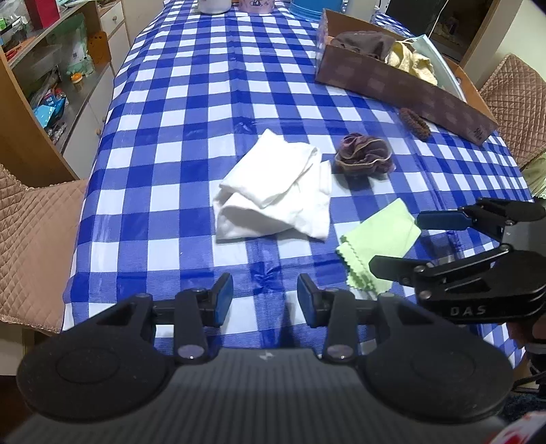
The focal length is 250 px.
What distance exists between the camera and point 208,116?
0.901 ft

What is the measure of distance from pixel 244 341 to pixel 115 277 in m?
0.119

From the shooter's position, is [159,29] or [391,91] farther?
[159,29]

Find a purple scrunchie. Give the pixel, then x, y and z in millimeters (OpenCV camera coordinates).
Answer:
(363, 153), at (97, -63, 236)

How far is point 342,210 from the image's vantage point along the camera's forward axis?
237 mm

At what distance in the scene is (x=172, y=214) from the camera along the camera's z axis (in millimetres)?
216

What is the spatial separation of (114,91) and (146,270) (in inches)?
11.74

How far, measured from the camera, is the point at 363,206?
0.798 feet

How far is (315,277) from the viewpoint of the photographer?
20.5cm

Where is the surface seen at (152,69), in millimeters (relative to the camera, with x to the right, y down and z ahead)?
(-175, -227, 316)

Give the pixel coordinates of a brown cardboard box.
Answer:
(403, 85)

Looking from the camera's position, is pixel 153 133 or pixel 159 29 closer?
pixel 153 133

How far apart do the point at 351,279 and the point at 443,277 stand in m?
0.089

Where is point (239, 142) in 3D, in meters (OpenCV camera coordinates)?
(-0.029, -0.078, 0.259)

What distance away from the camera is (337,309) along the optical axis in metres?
0.085

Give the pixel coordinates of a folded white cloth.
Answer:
(276, 191)

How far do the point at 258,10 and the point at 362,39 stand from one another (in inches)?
11.12

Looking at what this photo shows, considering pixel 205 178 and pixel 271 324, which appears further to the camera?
pixel 205 178

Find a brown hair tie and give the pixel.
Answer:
(414,123)

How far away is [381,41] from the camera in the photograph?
1.014 ft

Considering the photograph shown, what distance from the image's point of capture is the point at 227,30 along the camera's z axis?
394mm
